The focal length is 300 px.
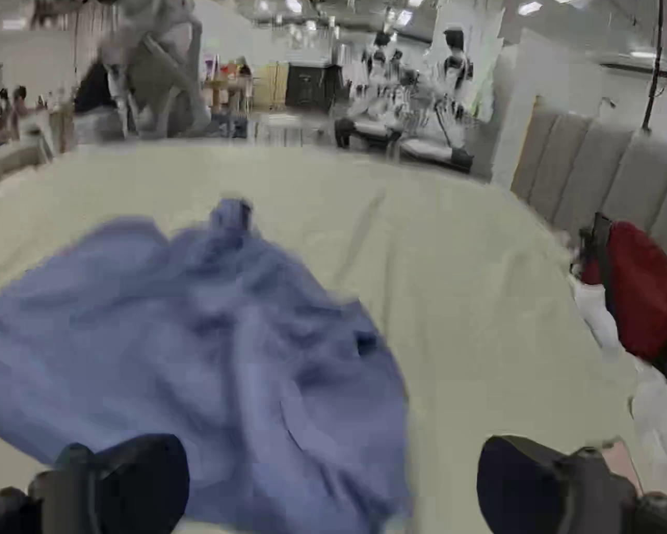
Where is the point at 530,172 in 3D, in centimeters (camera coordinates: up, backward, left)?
(33.0, -81.8, -64.7)

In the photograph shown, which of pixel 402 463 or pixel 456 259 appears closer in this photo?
pixel 402 463

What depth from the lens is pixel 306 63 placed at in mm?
5727

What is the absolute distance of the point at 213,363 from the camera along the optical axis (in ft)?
0.732

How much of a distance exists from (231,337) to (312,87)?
701.3 cm

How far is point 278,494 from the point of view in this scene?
0.142m

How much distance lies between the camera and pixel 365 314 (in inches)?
11.77

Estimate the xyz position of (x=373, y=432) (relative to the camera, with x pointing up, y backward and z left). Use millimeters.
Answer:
(-117, -186, -29)

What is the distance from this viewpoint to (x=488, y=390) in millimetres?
246

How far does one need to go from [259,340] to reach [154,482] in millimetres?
181

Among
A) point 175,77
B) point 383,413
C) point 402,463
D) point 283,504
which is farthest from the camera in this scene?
point 175,77

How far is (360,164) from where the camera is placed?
88.3cm

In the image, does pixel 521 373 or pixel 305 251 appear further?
pixel 305 251

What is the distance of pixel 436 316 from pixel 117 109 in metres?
1.914

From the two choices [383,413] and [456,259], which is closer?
[383,413]

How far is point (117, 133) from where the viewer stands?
1320mm

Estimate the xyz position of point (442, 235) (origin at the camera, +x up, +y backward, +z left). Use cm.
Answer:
(6.0, -51.6, -19.7)

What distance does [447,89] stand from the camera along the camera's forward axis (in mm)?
2255

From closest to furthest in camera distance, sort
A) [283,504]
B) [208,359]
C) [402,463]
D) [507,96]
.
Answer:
[283,504] < [402,463] < [208,359] < [507,96]

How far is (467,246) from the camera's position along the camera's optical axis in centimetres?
49.3

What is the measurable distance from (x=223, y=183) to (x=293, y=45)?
6910 mm

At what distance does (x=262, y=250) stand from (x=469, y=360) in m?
0.269

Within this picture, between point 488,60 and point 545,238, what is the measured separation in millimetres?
3299
